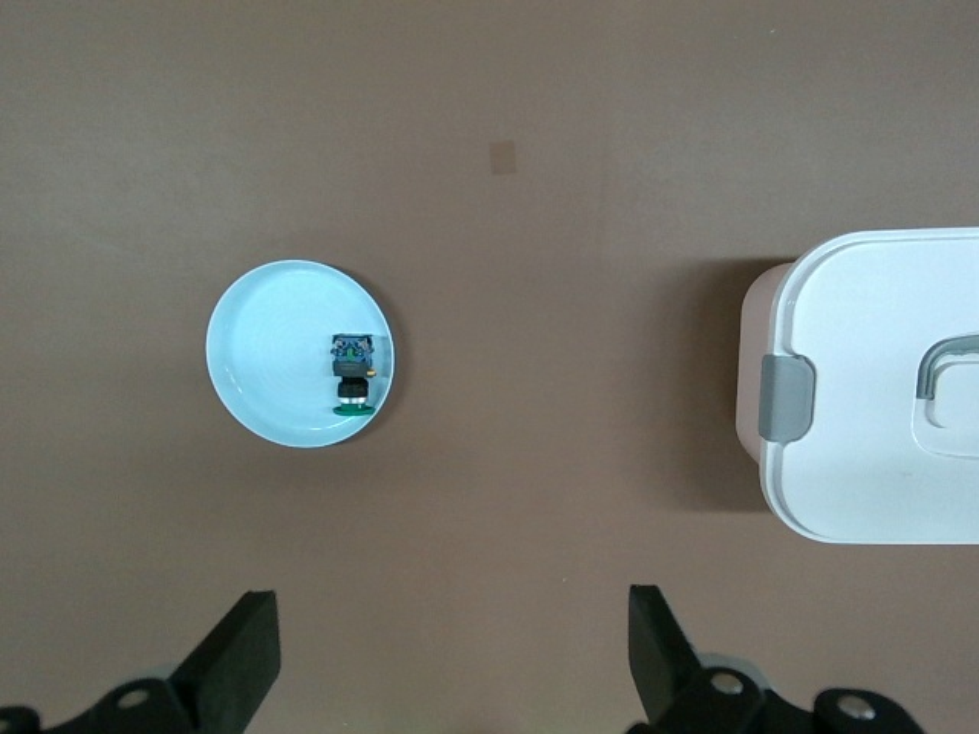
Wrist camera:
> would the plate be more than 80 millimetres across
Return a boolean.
true
